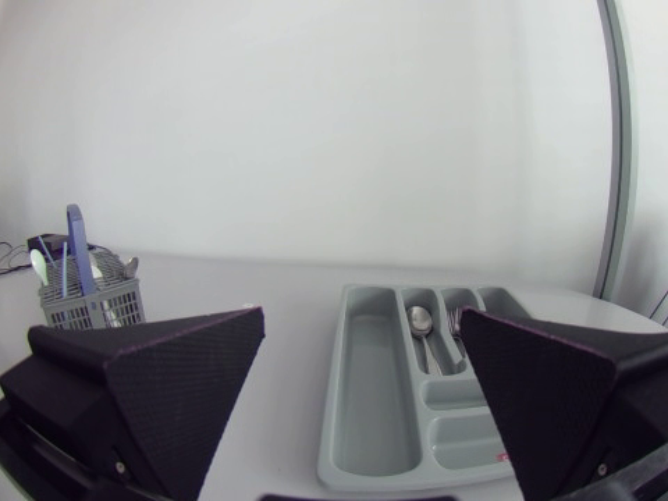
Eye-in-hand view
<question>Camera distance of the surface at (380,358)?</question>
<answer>41.3 centimetres</answer>
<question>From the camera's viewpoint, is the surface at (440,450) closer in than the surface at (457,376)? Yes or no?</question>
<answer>yes</answer>
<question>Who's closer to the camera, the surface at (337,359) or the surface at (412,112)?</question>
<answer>the surface at (337,359)</answer>
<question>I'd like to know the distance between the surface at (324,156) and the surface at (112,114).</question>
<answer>77.4 centimetres</answer>
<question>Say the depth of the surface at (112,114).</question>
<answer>80.7 centimetres</answer>
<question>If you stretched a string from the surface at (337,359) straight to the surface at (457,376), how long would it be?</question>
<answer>13.0 centimetres</answer>
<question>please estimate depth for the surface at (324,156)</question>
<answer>76.6 centimetres</answer>
